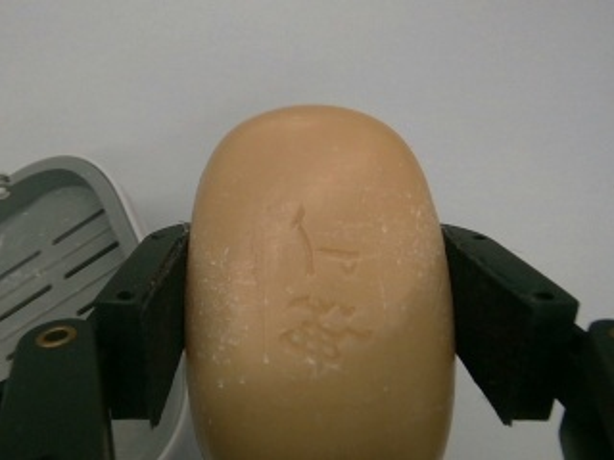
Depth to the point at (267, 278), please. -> approximately 7.6 centimeters
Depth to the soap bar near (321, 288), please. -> approximately 7.5 centimeters
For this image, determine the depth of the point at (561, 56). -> approximately 27.6 centimeters
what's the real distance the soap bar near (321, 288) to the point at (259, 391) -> approximately 2.1 centimeters
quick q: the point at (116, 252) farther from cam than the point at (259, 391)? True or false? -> true
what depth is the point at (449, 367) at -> approximately 8.4 centimeters
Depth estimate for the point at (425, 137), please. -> approximately 23.9 centimeters
